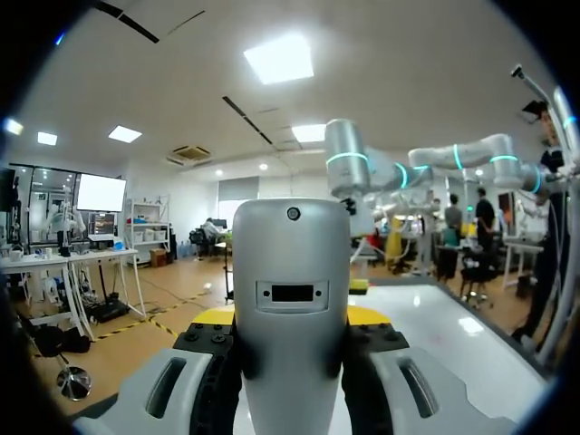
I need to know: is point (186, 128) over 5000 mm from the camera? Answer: No.
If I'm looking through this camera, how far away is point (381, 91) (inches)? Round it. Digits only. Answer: 72
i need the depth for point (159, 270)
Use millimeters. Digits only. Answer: 3198
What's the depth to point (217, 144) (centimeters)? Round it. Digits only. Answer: 343
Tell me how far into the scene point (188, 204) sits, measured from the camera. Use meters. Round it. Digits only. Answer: 4.87
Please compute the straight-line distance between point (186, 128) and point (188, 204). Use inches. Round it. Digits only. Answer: 111
